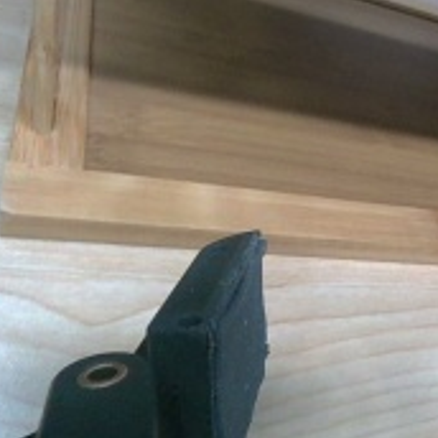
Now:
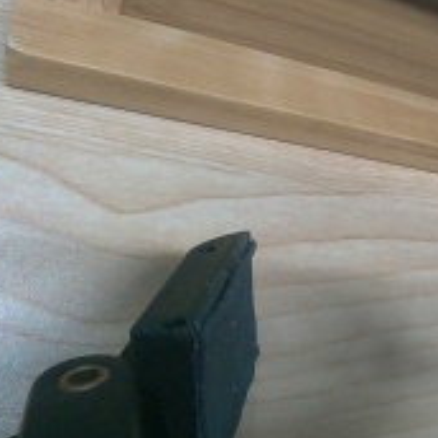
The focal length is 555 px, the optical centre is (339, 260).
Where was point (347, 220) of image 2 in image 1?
[275, 308]
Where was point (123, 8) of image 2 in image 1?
[86, 163]
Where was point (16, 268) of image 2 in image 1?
[16, 378]
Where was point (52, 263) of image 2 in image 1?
[42, 371]
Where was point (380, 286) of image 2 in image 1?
[304, 359]
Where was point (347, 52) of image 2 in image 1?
[271, 168]
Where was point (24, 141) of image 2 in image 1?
[15, 278]
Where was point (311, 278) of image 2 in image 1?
hidden
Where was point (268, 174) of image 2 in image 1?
hidden
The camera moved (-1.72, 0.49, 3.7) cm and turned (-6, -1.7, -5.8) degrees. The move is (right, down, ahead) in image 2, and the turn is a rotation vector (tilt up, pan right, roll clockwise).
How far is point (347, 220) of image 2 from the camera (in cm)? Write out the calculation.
In image 1: (275, 308)
Lens distortion: small
Without the rotation = (275, 308) rotated by (6, 1.7, 5.8) degrees = (290, 244)
Parallax in x = 290 - 347 = -57 px
Pixels from centre = 290 - 339 = -49 px
Depth = (focal length × move right - pixels from centre × move ahead) / parallax = (555 × (-1.72) - (-49) × 3.7) / (-57) = (-954.6 - (-181.3)) / (-57) = -773.3 / (-57) = 13.6 cm
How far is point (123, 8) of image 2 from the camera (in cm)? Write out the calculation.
In image 1: (86, 163)
Lens distortion: small
Without the rotation = (86, 163) rotated by (6, 1.7, 5.8) degrees = (113, 79)
Parallax in y = 79 - 8 = 71 px
Pixels from centre = 79 - 260 = -181 px
Depth = (focal length × move down - pixels from centre × move ahead) / parallax = (555 × 0.49 - (-181) × 3.7) / 71 = (271.95 - (-669.7)) / 71 = 941.65 / 71 = 13.3 cm
